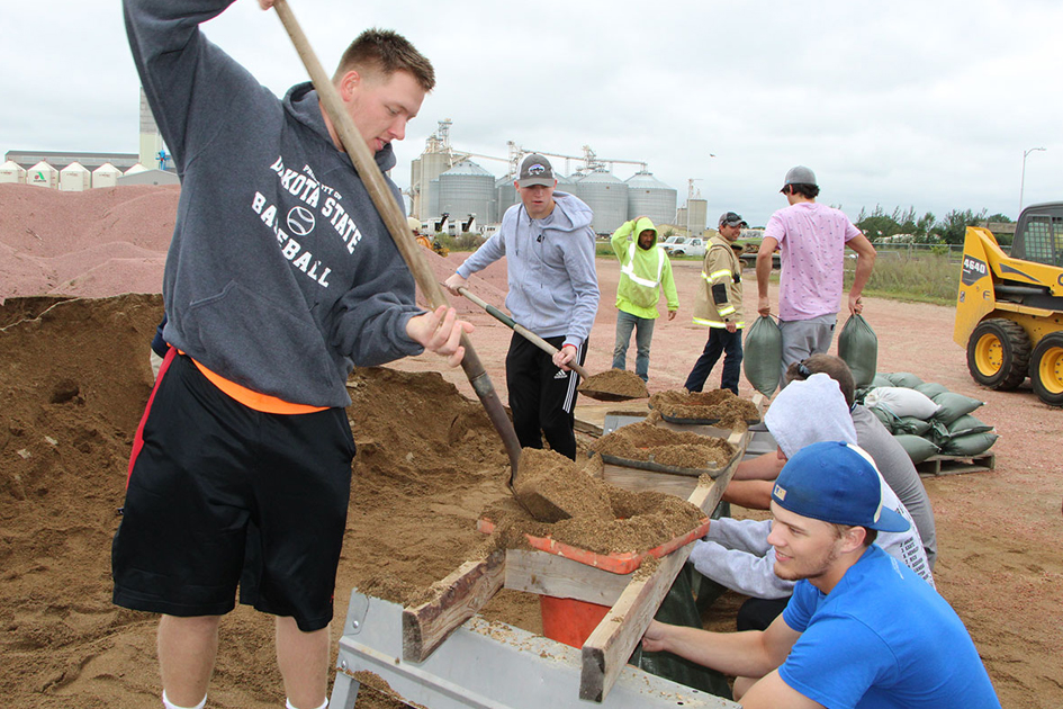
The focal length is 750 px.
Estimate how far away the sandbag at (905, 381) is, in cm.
647.7
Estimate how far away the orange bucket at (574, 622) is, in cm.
209.0
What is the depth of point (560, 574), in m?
1.938
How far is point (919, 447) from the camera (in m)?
5.207
